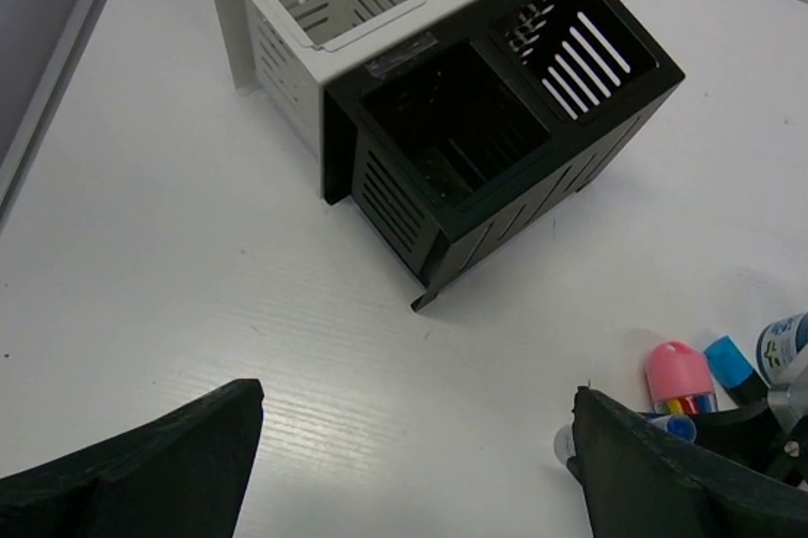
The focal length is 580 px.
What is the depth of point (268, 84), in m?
0.399
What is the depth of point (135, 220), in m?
0.388
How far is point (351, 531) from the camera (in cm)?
36.7
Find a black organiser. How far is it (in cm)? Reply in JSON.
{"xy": [458, 136], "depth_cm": 39.4}
